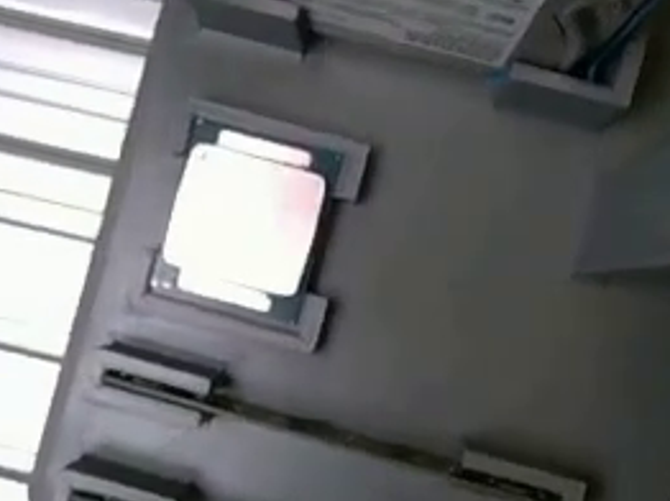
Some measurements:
* **the point at (303, 407) distance to camera (centimetres):** 30.9
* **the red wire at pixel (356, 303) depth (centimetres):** Not in frame.
* **3D distance between the point at (144, 369) and the grey parts tray at pixel (533, 333) (centimetres):** 11.7
